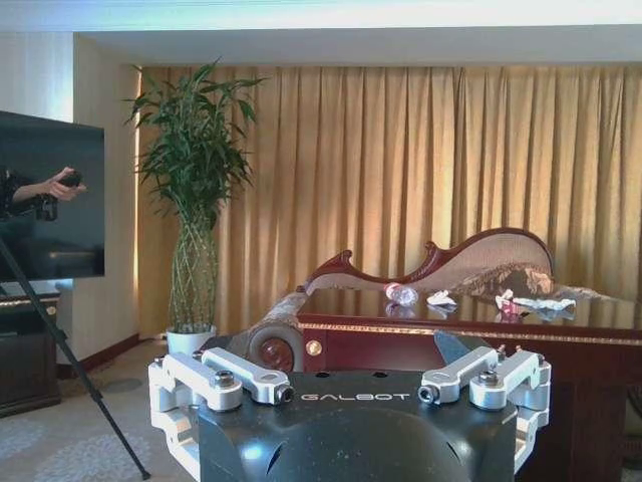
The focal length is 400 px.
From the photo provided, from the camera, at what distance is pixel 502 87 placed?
3.151 metres

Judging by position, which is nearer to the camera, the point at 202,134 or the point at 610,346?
the point at 610,346

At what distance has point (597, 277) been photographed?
10.314 ft

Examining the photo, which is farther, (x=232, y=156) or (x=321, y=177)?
(x=321, y=177)

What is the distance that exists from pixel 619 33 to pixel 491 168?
3.678ft

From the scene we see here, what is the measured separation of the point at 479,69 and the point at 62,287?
11.417ft

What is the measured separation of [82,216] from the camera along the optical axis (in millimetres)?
2426

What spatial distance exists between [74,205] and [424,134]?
252.1cm

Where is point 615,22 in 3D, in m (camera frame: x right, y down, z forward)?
(1.723, -1.312, 2.316)

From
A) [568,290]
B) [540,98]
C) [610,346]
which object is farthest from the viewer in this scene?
[540,98]

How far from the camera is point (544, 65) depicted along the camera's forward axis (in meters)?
3.059

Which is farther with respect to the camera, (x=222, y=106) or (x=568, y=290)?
(x=222, y=106)

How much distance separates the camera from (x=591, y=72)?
3.091 m

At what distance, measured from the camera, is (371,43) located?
268.3cm

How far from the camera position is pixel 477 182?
3189 millimetres

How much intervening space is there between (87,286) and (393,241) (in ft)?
7.547

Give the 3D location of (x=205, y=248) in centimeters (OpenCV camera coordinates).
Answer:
(-78.5, 1.9, 263.9)

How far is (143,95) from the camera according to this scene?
8.683 ft

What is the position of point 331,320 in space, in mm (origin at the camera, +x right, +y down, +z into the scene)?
(25, 215, 1130)

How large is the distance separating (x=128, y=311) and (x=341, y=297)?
255.0 centimetres

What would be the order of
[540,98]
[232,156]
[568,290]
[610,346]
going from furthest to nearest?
[540,98] → [232,156] → [568,290] → [610,346]

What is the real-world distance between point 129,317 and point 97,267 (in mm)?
938

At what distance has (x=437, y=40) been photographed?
2608 millimetres
